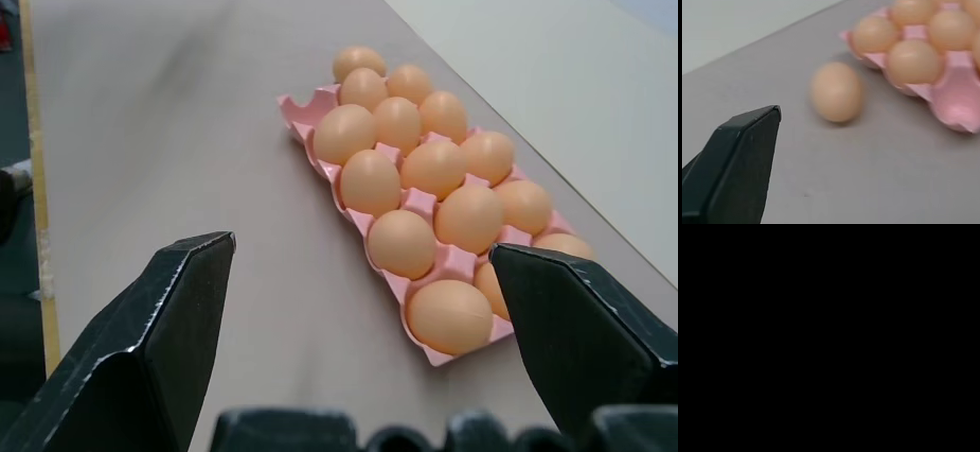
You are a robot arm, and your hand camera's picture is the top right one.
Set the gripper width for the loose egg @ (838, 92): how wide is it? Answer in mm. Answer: 38 mm
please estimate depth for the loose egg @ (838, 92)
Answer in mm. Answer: 235 mm
